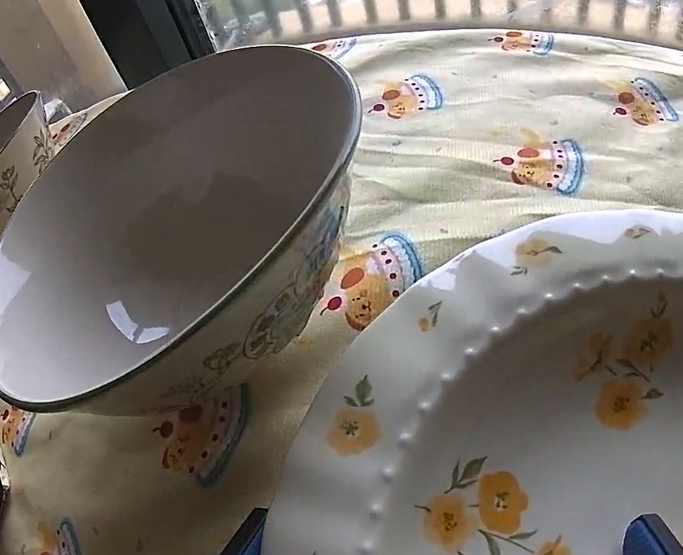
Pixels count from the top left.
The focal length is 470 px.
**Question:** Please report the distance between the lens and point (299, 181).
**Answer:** 134 millimeters

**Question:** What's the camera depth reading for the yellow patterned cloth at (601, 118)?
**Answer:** 191 millimeters

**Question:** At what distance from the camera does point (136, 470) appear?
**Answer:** 149 millimeters

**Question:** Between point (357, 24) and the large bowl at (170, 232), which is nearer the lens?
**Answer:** the large bowl at (170, 232)

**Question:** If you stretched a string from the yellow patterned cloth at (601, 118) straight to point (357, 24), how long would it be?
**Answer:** 1939 millimeters

